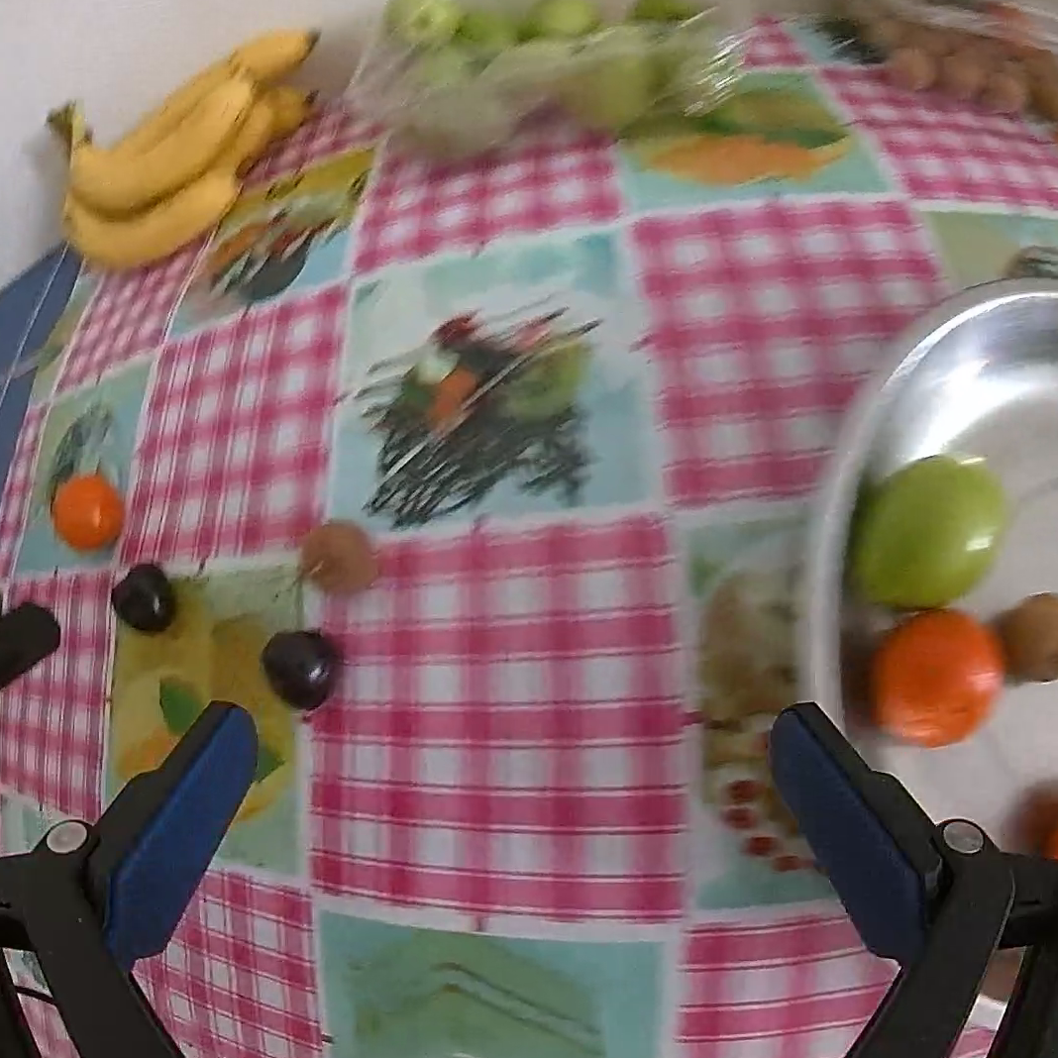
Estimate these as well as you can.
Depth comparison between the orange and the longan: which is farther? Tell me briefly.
My answer is the orange.

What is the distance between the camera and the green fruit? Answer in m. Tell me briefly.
Close to 0.128 m.

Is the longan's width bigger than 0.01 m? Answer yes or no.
yes

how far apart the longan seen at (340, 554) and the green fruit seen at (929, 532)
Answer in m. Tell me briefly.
Just about 0.174 m.

